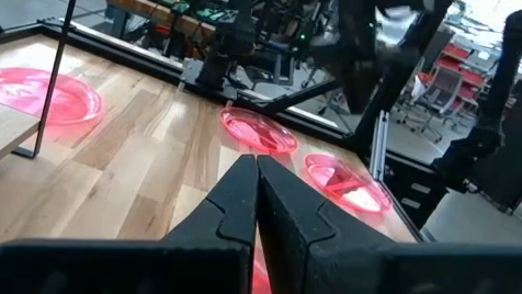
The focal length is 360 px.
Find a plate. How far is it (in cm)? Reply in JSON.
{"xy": [258, 132], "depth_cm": 68.4}
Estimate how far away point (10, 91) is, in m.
0.480
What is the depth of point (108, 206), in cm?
35.3
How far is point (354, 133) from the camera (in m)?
0.808
